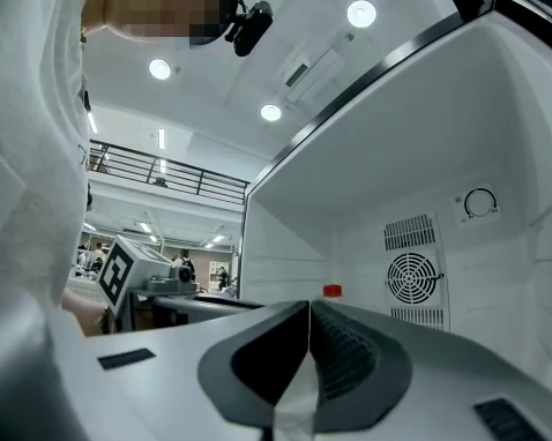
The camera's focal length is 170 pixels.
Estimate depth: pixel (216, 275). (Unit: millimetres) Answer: ~5525 mm
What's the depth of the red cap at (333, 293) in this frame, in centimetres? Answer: ~24.9 cm
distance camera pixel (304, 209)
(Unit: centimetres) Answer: ~35.3 cm
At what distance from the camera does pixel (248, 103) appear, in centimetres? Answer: ~354.6 cm
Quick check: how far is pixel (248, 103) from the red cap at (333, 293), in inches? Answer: ~171.5 in
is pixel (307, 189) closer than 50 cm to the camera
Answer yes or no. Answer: yes
